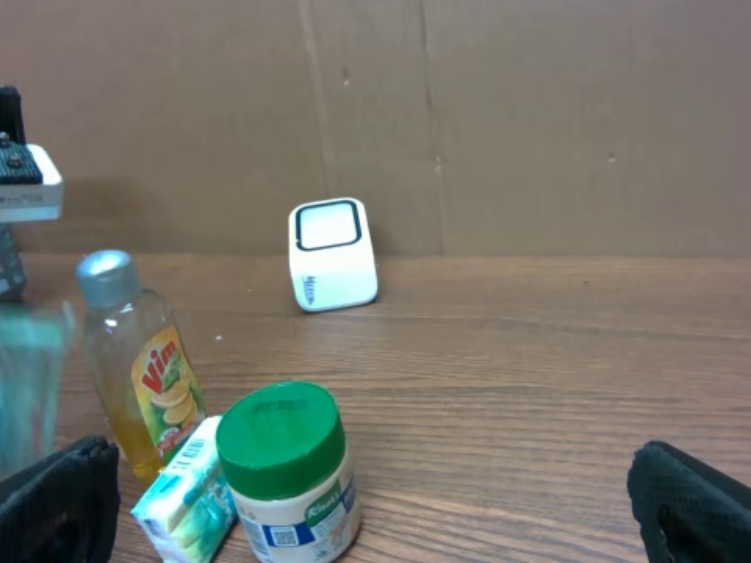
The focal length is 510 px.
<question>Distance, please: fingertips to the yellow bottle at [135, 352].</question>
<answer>26.0 cm</answer>
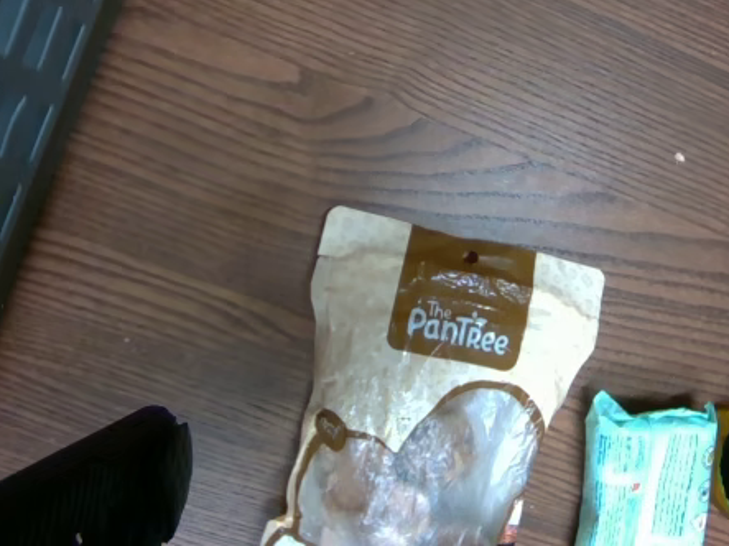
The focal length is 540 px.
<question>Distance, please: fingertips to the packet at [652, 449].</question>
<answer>23.8 cm</answer>
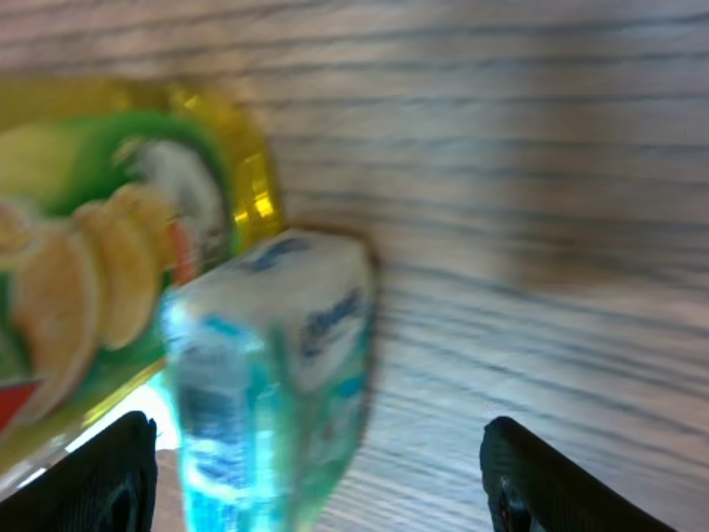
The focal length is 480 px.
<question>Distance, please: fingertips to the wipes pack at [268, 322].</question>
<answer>2.8 cm</answer>
